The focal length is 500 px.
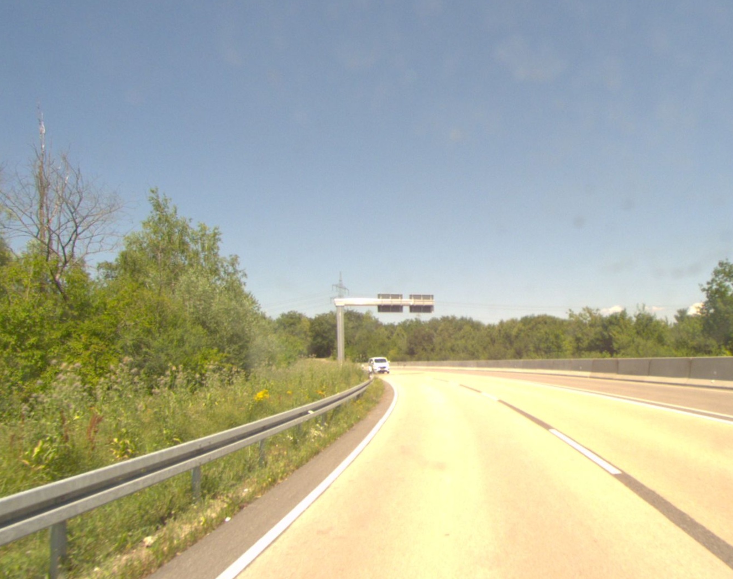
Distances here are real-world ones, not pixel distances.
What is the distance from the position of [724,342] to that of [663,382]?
495 inches

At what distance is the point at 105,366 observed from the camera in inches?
807

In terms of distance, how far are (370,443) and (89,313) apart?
14.1m

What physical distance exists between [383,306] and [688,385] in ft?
126

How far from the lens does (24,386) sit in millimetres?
16278

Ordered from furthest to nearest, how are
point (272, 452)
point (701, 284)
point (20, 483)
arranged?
point (701, 284)
point (272, 452)
point (20, 483)

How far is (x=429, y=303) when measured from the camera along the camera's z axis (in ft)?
177

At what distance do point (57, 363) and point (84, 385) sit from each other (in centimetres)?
114

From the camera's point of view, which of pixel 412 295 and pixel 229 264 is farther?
pixel 412 295

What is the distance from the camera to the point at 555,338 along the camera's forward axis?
56.8 meters

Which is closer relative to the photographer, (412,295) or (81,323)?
(81,323)

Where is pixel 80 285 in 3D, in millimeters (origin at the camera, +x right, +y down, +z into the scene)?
(-10439, 97, 22013)

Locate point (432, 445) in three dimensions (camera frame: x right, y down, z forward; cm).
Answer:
(133, 303, 947)

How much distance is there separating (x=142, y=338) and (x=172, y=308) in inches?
101

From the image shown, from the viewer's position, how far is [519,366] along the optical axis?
43249 mm

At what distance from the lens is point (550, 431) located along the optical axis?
392 inches

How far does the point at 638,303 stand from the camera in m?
41.8

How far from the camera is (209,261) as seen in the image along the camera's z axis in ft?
110

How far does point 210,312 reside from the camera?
977 inches

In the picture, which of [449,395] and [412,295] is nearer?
[449,395]

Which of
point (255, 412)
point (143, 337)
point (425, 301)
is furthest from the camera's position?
point (425, 301)

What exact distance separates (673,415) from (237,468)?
380 inches

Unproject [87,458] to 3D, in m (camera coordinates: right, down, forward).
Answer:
(-3.33, 2.13, 6.79)
